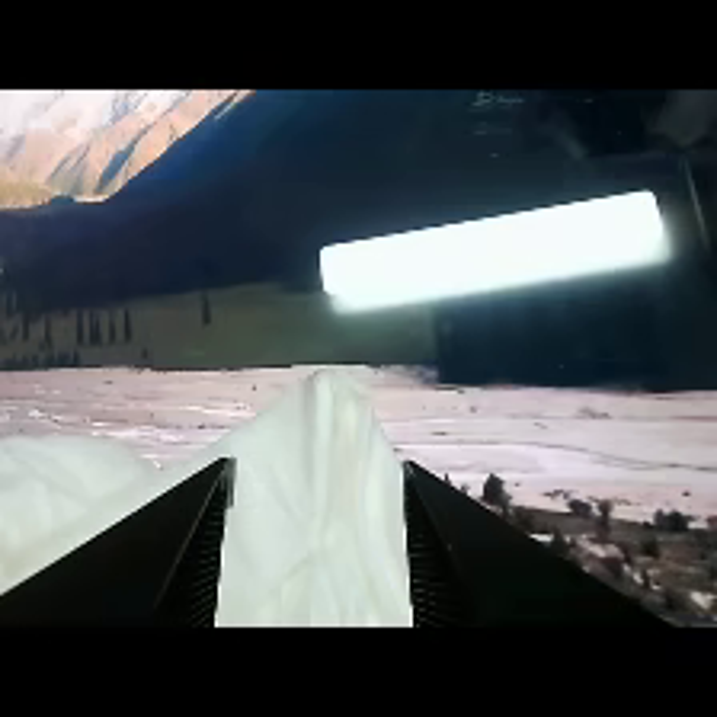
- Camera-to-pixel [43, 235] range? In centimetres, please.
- The depth is 57.7cm.
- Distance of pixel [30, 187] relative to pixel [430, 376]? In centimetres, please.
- My estimate is 35.2cm.
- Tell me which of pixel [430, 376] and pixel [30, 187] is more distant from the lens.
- It would be pixel [30, 187].
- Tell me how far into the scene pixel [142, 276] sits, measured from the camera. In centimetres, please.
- Depth: 55.6cm.
